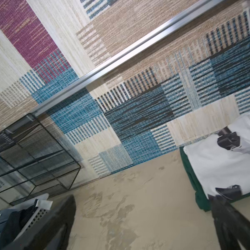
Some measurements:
How far would the fingers have to move in a straight line to touch the dark green t-shirt at [199, 199], in m? Tell me briefly.
=> roughly 0.302 metres
find the forward offset of the white t-shirt at [234, 166] from the fingertips along the gripper's axis
Answer in m. Tell me briefly.
=> Approx. 0.190 metres.
Is the white t-shirt at [234, 166] left or right of the robot hand? Answer in a sentence.
=> For the white t-shirt at [234, 166], it's right.
